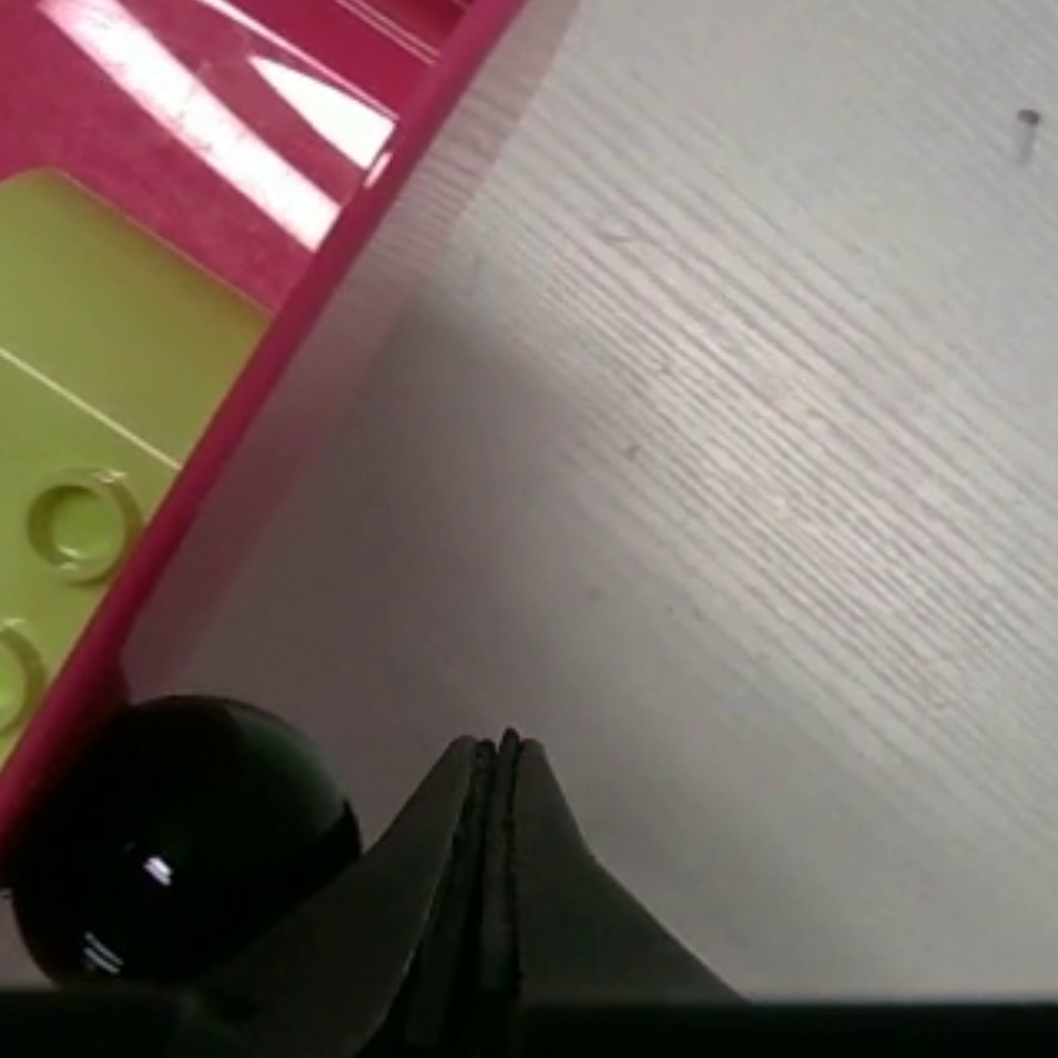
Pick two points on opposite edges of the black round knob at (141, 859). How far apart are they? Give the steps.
Physical span ≈ 3.0 cm
Edges: (26, 948), (301, 738)
Span in the image = √((301 - 26)² + (948 - 738)²) = 346 px
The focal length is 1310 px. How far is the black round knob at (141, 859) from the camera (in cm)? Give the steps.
Depth = focal length × physical span / span in the image = 1310 × 3.0 / 346 = 11.4 cm
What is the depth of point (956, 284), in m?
0.235
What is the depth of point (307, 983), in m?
0.079
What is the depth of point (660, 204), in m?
0.238
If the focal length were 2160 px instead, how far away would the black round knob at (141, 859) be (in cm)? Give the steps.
Depth = focal length × physical span / span in the image = 2160 × 3.0 / 346 = 18.7 cm
